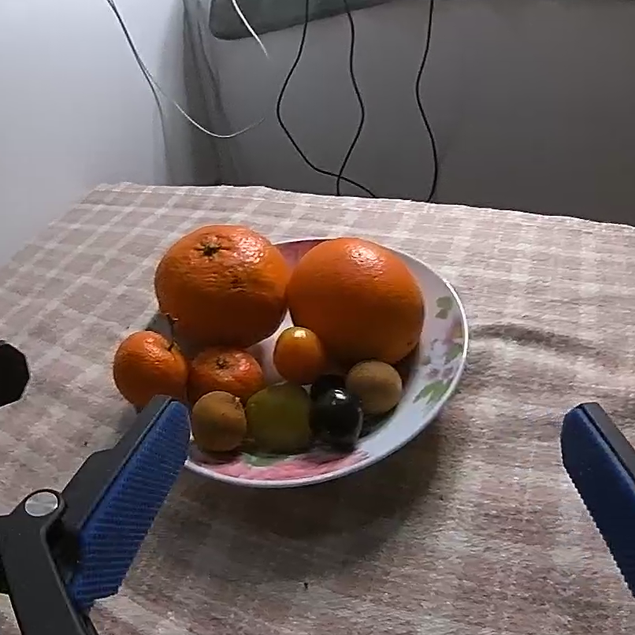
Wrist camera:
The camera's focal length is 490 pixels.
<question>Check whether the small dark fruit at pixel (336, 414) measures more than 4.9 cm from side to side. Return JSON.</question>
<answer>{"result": false}</answer>
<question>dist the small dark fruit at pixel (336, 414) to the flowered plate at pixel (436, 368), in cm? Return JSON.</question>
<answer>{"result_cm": 5.6}</answer>
